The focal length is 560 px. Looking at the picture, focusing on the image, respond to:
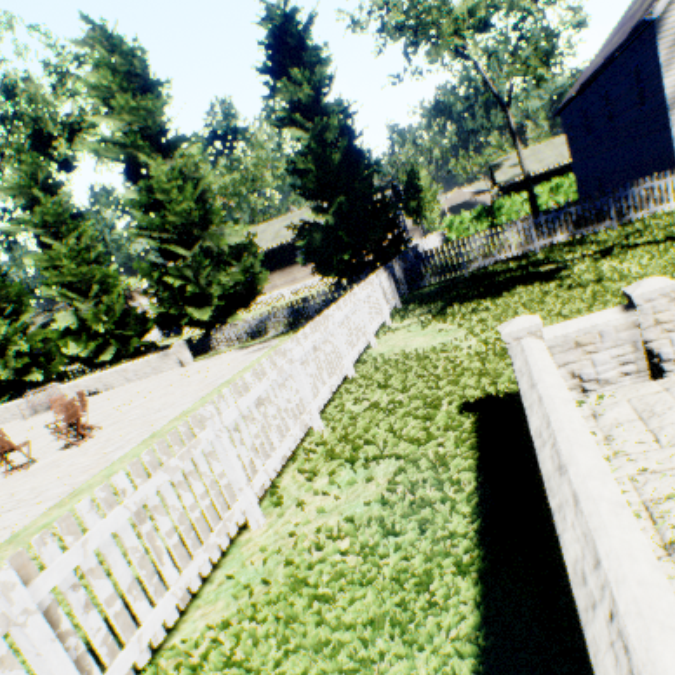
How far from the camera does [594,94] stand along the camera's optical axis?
27.9m

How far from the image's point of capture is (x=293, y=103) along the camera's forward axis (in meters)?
24.2

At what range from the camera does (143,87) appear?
25845mm

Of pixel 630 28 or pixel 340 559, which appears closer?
pixel 340 559

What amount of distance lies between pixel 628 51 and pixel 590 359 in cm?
2080

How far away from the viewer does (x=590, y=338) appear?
5.73m

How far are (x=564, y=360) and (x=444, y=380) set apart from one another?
277 centimetres

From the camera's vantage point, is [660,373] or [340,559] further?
[660,373]

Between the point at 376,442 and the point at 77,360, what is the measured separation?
24.2 meters

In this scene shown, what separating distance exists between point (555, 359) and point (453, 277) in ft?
53.6

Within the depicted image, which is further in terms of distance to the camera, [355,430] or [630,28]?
[630,28]

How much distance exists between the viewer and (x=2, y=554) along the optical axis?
8.16 m

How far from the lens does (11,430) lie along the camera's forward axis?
23.2m

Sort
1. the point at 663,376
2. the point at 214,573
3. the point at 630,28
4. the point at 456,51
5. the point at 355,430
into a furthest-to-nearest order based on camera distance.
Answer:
the point at 456,51 → the point at 630,28 → the point at 355,430 → the point at 663,376 → the point at 214,573

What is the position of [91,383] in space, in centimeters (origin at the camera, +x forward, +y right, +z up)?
(2519, -1045, -216)

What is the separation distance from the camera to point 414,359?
34.7ft

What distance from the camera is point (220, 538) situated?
513 centimetres

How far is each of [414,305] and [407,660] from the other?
49.7 feet

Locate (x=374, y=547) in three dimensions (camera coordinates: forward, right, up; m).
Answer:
(4.39, 0.32, -1.73)

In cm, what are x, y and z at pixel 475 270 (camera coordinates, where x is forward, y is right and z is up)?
(2149, 543, 249)

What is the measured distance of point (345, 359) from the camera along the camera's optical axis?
10786 mm

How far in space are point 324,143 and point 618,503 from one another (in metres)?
23.4

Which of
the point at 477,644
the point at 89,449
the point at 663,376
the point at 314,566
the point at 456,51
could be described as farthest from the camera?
the point at 456,51
